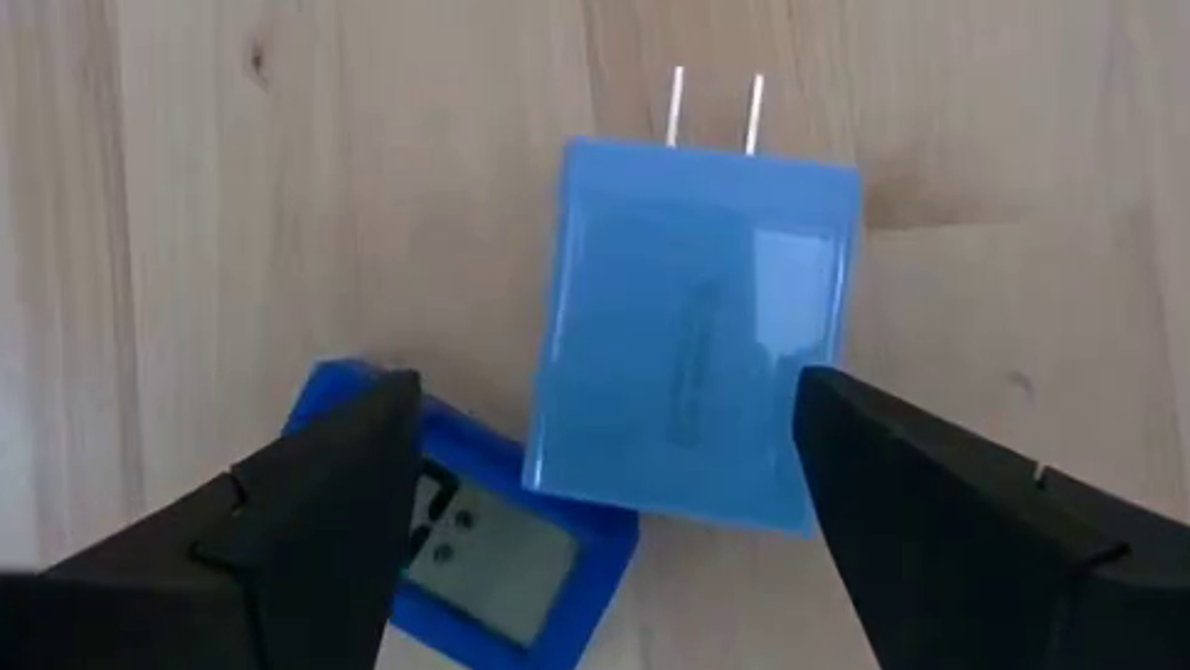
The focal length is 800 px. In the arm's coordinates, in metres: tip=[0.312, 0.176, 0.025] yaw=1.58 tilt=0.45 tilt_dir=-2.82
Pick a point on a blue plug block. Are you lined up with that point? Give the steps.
Blue plug block: pixel (696, 331)
Spot straight below the gripper: (625, 397)
Offset right in the image ≈ 0.010 m
Offset up in the image ≈ 0.010 m
Image right, in the arm's axes = (cos(yaw), sin(yaw)) = (cos(1.58), sin(1.58)) = (-0.009, 1.000)
Image up, in the arm's axes = (-sin(yaw), cos(yaw)) = (-1.000, -0.009)
Move = offset right × image right + offset up × image up = 0.010 × (-0.009, 1.000) + 0.010 × (-1.000, -0.009) = (-0.010, 0.010) m
New position = tip + move = (0.312, 0.176) + (-0.010, 0.010) = (0.302, 0.186) m
Length of the move = √((-0.010)² + 0.010²) = 0.014 m
Lined up (within 0.02 m)? 0.014 < 0.02, so yes
